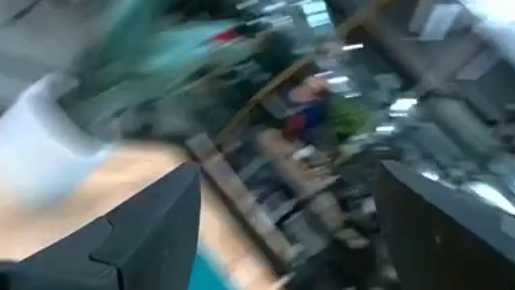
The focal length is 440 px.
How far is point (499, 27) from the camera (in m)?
3.763
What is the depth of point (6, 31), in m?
2.852
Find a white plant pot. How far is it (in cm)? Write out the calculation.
Position in the image: (41, 155)
Edge pixels: (8, 108), (80, 183)
Size in the image = √((80 - 8)² + (183 - 108)²) = 104 px
True size ≈ 9.3 cm
Distance = focal length × true size / size in the image = 440 × 9.3 / 104 = 39.3 cm
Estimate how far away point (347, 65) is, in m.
4.010
